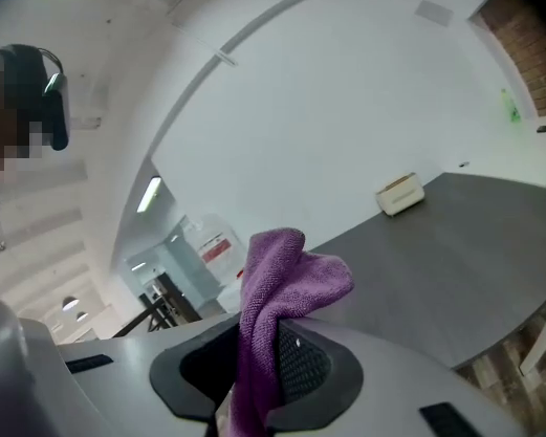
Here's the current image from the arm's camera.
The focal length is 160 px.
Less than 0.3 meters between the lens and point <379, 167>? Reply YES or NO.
NO
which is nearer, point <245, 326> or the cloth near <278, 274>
Point <245, 326>
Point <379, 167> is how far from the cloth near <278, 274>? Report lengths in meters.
0.896 meters
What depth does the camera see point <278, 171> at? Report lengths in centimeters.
89.5 centimeters
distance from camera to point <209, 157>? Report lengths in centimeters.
99.0 centimeters
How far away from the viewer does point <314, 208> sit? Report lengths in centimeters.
89.3 centimeters
